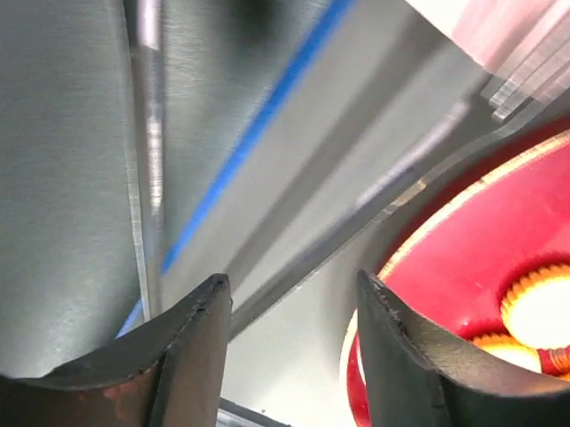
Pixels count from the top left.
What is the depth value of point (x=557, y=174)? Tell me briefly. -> The distance from the camera to point (x=557, y=174) is 7.5 inches.
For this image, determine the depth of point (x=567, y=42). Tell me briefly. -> Looking through the camera, point (x=567, y=42) is about 6.5 inches away.
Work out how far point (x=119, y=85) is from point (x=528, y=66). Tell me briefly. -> Taking depth into account, point (x=119, y=85) and point (x=528, y=66) are 6.0 inches apart.
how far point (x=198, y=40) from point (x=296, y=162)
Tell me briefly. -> Taking depth into account, point (x=198, y=40) and point (x=296, y=162) are 2.5 inches apart.
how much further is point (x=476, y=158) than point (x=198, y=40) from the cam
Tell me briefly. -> Measured from the camera, point (x=476, y=158) sits behind point (x=198, y=40) by 1.1 inches.
